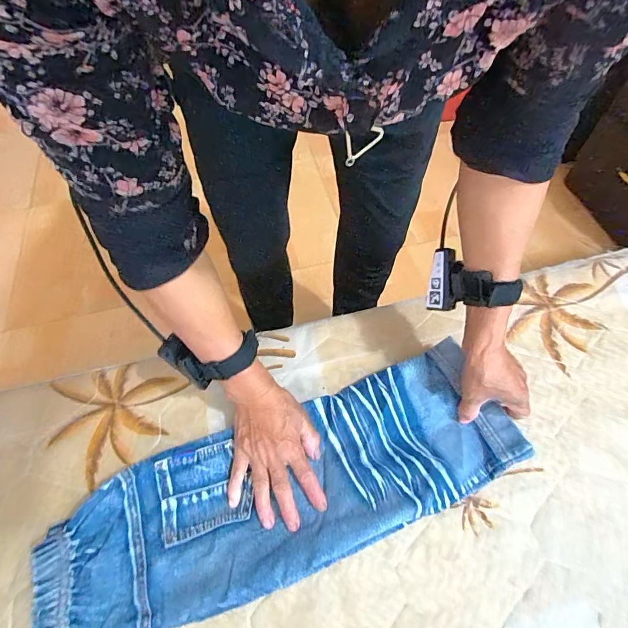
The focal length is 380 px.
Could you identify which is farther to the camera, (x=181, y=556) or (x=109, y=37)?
(x=181, y=556)

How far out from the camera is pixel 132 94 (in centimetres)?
20.8

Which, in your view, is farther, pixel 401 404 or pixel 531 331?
pixel 531 331

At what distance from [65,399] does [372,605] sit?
0.437 m

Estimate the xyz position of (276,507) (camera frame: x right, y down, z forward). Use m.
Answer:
(-0.041, 0.214, 0.418)

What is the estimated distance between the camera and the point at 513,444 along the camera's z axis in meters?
0.431

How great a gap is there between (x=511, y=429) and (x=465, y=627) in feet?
0.665

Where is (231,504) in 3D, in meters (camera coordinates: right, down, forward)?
(-0.091, 0.212, 0.420)

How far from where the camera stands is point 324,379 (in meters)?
0.494

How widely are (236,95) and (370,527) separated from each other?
1.306ft

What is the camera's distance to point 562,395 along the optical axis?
0.488m

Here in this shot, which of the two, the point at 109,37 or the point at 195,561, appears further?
the point at 195,561

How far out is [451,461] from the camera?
0.427 metres

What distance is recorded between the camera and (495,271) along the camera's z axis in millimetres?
361

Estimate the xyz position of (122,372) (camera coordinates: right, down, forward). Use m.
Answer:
(-0.255, 0.078, 0.505)

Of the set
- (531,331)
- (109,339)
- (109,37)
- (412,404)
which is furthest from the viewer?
(109,339)

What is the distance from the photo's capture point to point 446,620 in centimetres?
37.4

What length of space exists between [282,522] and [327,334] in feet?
0.772

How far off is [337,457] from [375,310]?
0.688 feet

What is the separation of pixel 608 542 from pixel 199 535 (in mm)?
437

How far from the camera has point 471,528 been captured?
0.412 meters

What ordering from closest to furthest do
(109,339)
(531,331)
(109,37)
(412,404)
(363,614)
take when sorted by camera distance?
(109,37), (363,614), (412,404), (531,331), (109,339)

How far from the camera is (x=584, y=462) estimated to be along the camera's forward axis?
1.458 ft
